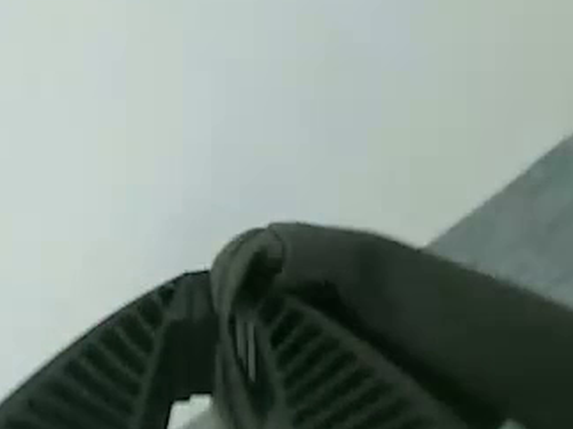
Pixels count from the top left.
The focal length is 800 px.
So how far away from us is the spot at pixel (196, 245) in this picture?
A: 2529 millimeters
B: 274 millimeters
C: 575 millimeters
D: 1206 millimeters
C
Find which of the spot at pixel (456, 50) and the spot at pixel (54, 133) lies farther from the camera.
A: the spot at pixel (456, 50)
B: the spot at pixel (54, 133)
A
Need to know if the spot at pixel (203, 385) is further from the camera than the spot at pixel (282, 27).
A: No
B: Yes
A
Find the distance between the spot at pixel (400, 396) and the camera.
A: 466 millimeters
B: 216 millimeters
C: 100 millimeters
C
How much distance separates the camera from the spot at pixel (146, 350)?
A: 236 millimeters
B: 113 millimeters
B
